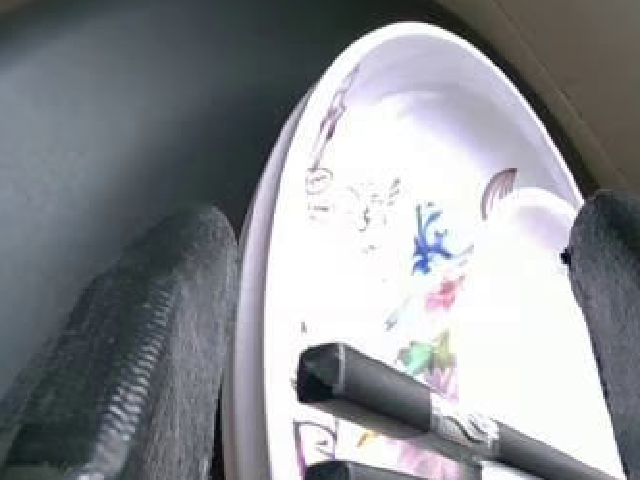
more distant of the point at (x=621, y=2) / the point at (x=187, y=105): the point at (x=621, y=2)
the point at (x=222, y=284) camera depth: 10.5 cm
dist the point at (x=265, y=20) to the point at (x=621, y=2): 22.8 cm
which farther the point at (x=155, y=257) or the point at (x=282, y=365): the point at (x=282, y=365)
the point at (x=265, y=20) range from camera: 20.5 cm
